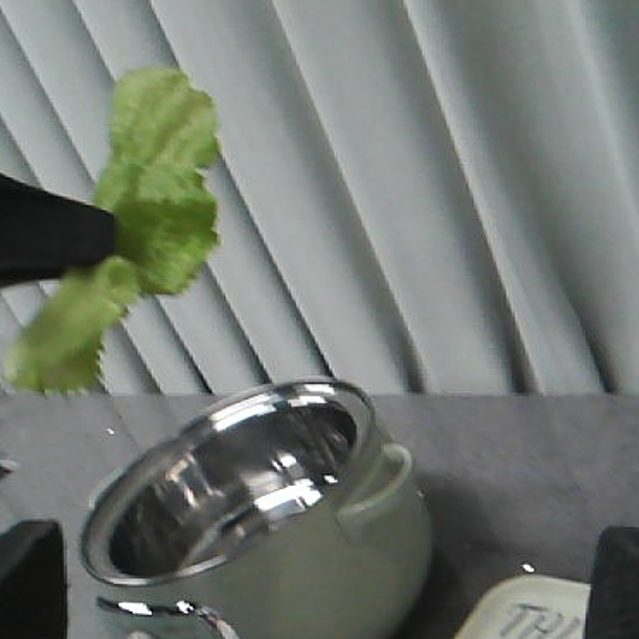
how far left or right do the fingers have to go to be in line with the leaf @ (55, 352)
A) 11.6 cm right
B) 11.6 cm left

B

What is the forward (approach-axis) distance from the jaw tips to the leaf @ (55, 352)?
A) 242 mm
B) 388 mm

A

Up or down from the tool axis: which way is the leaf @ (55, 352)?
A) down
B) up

A

